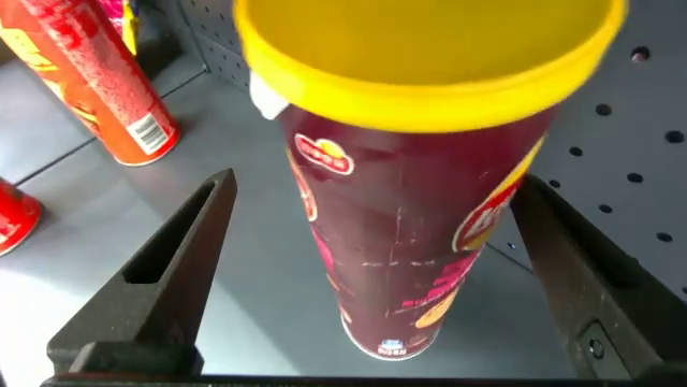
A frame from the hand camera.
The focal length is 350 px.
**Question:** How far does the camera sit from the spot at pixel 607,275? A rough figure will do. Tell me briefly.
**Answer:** The spot at pixel 607,275 sits about 81 mm away.

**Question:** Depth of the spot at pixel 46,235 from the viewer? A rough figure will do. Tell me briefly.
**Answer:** The depth is 288 mm.

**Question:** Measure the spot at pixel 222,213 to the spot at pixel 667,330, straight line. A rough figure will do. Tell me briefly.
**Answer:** They're about 108 mm apart.

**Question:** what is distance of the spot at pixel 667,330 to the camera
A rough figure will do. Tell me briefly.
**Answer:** The spot at pixel 667,330 sits about 66 mm away.

